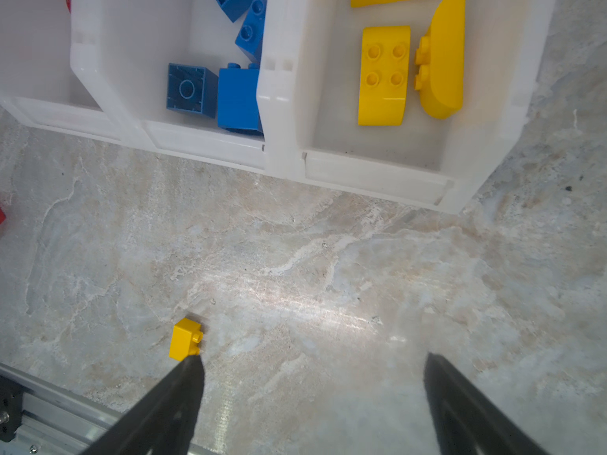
In this gripper-camera view, which is closer to the fingertips: the blue lego at x=193, y=82 or the yellow lego at x=385, y=60?
The yellow lego
In this image, would the yellow lego at x=385, y=60 be right or left of the small yellow plastic brick at x=188, y=336?
Right
Looking at the frame, which way is the small yellow plastic brick at x=188, y=336 from the yellow lego at x=385, y=60, up or down?
Down
